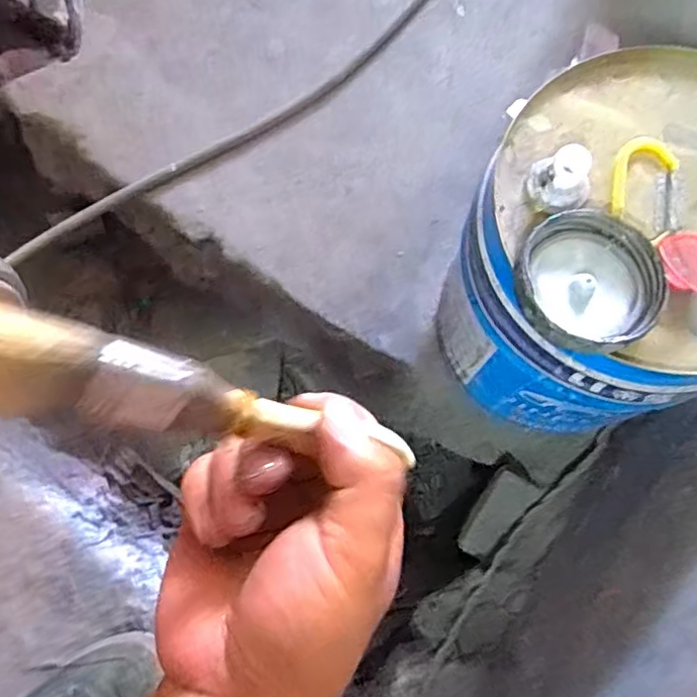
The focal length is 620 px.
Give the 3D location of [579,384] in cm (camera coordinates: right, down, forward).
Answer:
(18.4, 2.9, 49.4)

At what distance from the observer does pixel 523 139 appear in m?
0.484

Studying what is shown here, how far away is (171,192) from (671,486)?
69.8 cm

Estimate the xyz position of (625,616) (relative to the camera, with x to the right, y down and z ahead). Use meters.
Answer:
(0.225, 0.218, 0.505)

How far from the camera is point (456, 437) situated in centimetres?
88.2

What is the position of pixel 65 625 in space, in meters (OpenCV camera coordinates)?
(-0.325, 0.318, 0.712)

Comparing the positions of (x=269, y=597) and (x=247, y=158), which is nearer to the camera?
(x=269, y=597)

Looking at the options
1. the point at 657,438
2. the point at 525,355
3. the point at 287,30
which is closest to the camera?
the point at 525,355

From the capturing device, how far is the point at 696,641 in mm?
405

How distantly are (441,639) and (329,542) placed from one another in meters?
0.616

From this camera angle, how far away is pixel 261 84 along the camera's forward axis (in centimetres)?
89.4

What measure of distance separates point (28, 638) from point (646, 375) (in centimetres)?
70.7

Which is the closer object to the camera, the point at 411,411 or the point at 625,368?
the point at 625,368

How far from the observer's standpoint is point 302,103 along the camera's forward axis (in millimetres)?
880

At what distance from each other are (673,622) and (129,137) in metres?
0.850

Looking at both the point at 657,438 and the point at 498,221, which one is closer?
the point at 498,221

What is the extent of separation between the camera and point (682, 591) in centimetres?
45.4

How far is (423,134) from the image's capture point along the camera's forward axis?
0.881 meters

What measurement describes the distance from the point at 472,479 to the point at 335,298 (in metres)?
0.403

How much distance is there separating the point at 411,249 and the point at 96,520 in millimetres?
560

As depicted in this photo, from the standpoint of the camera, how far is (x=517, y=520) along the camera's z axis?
0.763 meters

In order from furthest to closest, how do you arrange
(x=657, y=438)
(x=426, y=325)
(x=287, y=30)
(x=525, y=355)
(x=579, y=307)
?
(x=287, y=30)
(x=426, y=325)
(x=657, y=438)
(x=525, y=355)
(x=579, y=307)

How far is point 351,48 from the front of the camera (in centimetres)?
90.8
